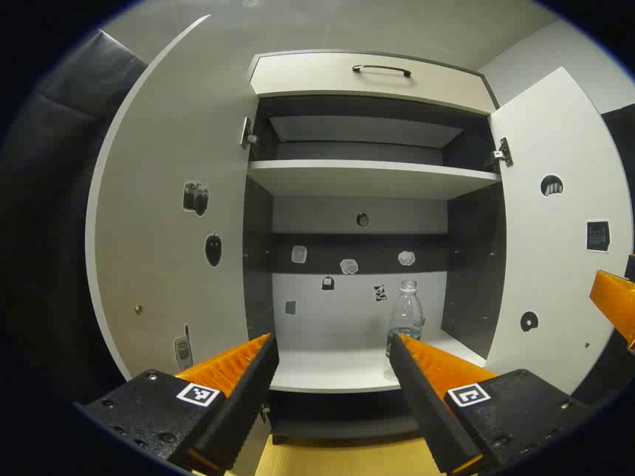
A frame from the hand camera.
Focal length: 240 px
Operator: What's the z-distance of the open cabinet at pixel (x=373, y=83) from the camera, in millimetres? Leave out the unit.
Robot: 353
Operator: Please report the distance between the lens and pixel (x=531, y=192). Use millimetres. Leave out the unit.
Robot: 260
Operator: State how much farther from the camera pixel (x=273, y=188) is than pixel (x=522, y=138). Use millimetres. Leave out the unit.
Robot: 271
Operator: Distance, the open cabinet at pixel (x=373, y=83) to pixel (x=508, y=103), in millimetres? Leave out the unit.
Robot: 274
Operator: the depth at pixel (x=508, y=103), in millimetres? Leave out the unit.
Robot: 263
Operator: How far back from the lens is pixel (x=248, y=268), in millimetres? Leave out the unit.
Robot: 399
